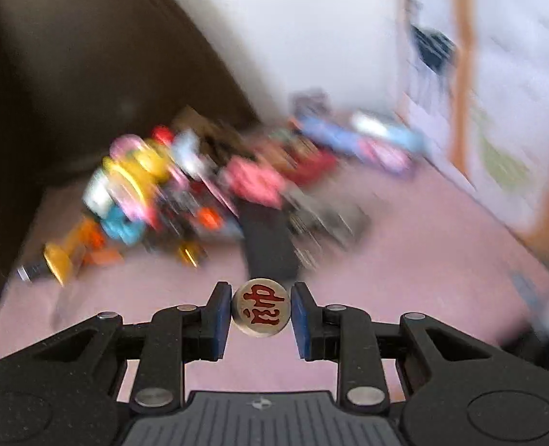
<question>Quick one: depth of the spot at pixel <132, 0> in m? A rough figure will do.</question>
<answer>0.34 m</answer>
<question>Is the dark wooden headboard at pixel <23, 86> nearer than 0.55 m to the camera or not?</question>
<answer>yep</answer>
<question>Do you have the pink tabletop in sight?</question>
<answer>yep</answer>
